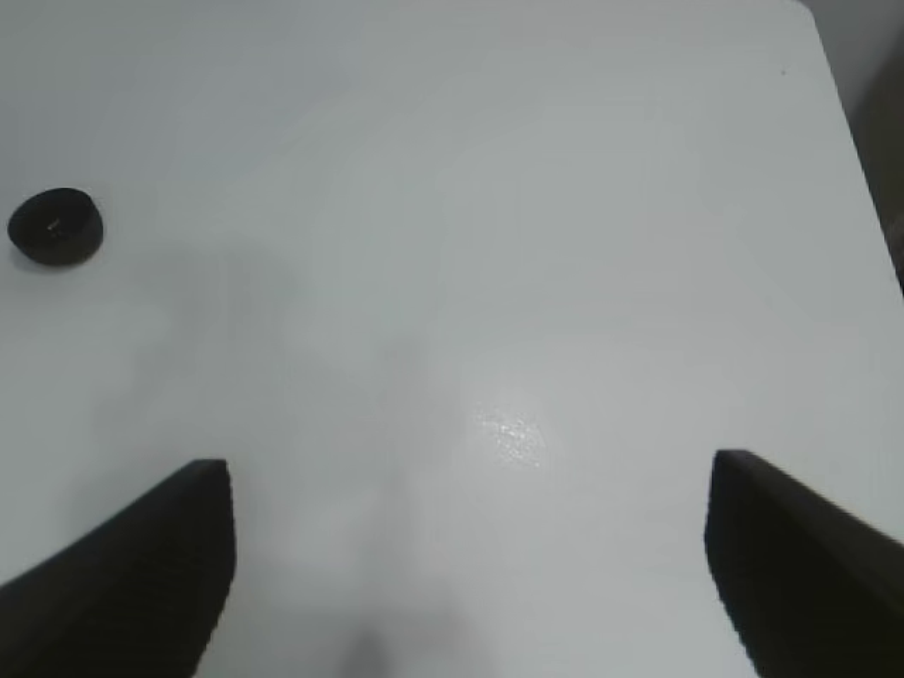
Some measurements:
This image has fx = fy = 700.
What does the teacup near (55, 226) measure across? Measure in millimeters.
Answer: 48 mm
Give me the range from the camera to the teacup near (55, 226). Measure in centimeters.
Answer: 40.8 cm
